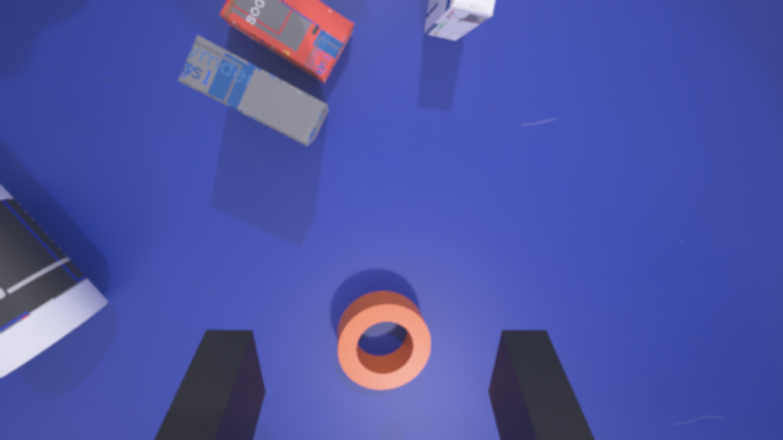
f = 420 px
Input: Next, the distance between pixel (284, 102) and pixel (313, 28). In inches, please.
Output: 2.6
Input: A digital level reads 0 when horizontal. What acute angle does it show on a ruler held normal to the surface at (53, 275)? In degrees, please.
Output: 15
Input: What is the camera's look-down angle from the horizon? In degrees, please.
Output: 75
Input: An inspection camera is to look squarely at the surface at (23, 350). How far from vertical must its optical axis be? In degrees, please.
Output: 13
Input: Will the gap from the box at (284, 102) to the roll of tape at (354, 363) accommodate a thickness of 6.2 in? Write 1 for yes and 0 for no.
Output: 0
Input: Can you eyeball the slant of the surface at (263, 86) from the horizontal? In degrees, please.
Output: 0
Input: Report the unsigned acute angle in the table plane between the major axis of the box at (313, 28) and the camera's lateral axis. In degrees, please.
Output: 31
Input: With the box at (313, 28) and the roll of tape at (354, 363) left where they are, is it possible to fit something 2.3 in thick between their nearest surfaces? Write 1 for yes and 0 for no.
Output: 1
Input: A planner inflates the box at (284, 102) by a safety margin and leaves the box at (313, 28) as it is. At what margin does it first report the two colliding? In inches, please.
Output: 0.4
